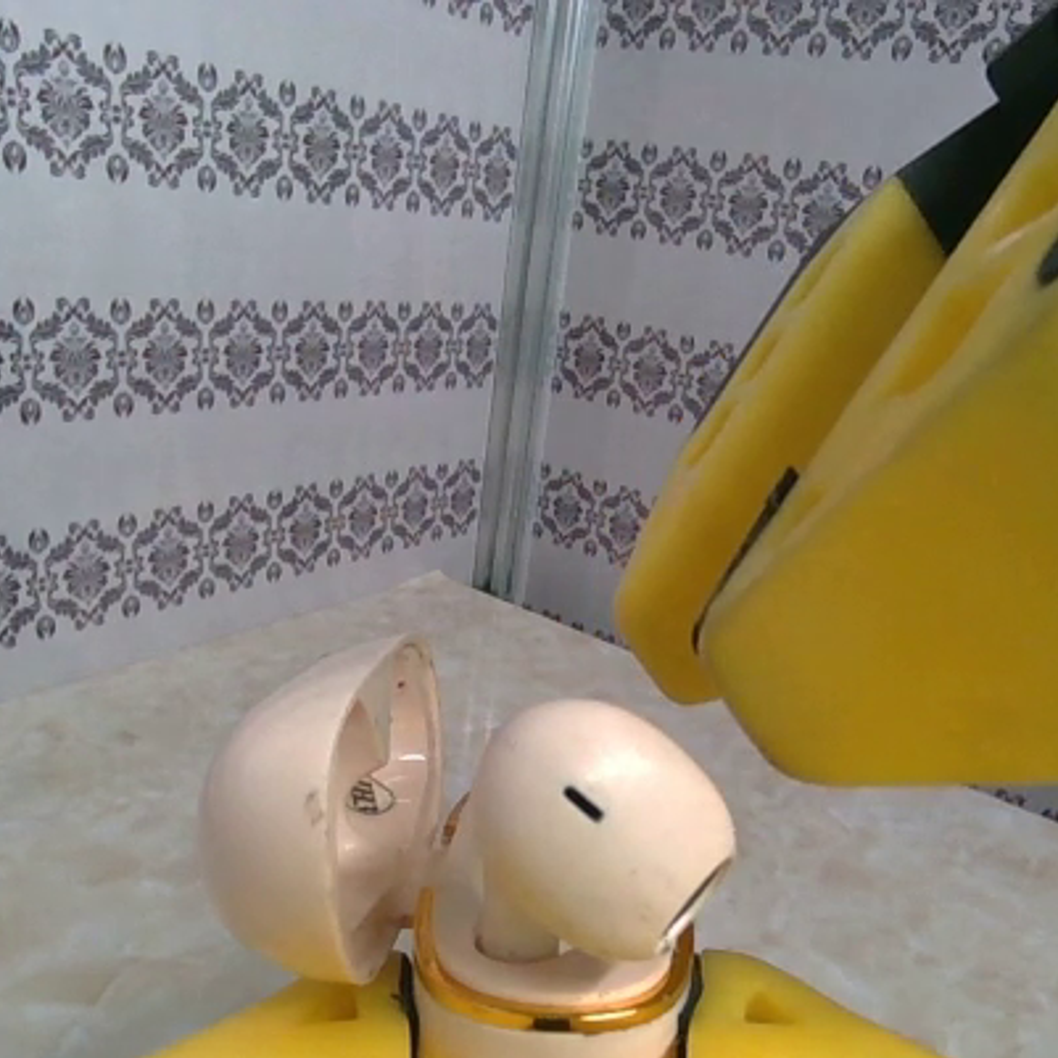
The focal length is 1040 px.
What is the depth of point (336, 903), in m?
0.076
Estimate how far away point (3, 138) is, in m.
0.533
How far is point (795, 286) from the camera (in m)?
0.136
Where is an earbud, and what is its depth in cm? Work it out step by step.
Location: (600, 832)
Endpoints: (594, 702), (600, 955)
Apparent size = sqrt((600 - 594)^2 + (955 - 702)^2) = 253 px
Physical size ≈ 1.7 cm
Depth = focal length * physical size / apparent size = 1040 * 1.7 / 253 = 7.0 cm
